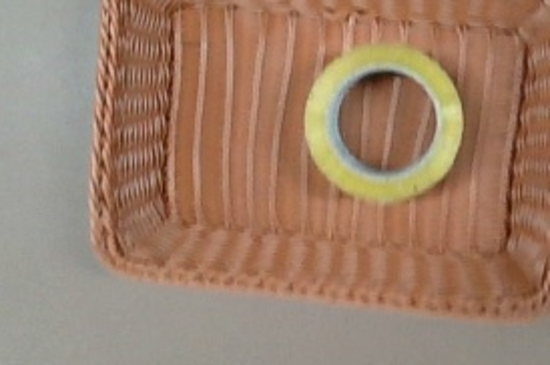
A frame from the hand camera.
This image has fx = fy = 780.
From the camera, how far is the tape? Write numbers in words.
Six hundred five millimetres.
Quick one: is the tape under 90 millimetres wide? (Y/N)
N.
